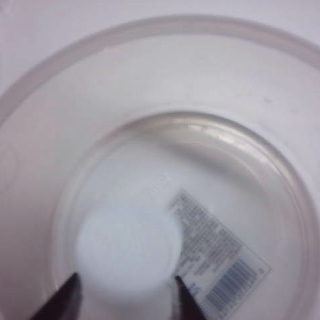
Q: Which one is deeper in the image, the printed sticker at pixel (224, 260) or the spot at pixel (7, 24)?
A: the spot at pixel (7, 24)
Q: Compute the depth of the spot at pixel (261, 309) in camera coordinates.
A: 0.149m
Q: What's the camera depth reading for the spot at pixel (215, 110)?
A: 0.166m
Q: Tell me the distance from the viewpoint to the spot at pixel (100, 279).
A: 0.154m
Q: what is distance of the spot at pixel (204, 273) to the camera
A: 0.154m
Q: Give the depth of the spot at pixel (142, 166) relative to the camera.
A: 0.165m
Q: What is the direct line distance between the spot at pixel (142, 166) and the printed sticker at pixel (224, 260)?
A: 0.064m
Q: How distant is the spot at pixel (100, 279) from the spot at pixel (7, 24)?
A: 0.162m
